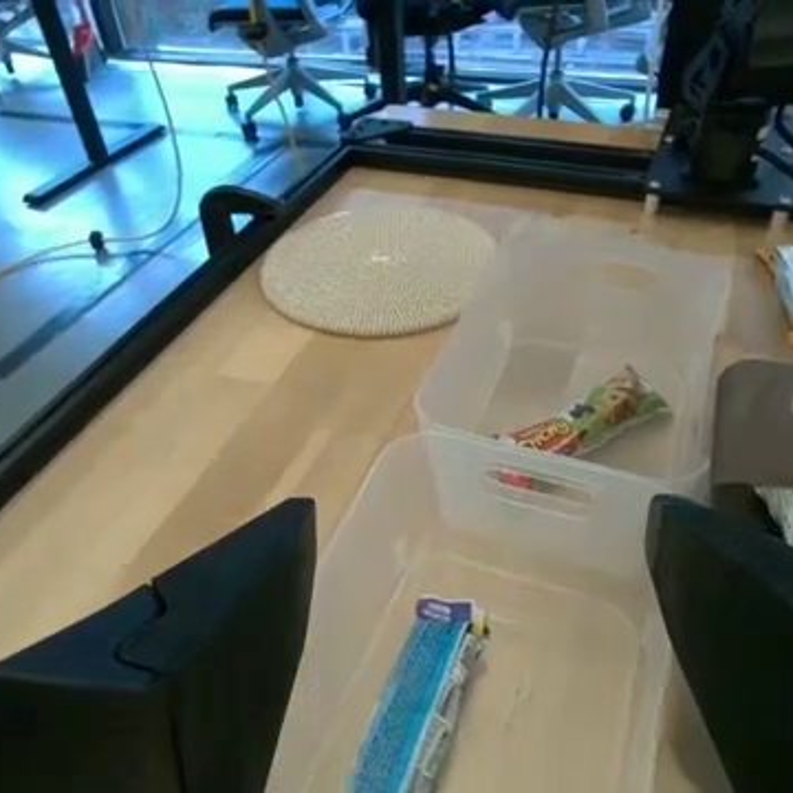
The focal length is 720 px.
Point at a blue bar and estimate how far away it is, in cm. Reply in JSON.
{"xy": [417, 683], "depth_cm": 30.9}
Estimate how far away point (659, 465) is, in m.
0.424
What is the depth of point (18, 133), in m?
3.614
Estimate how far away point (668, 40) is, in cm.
87.7
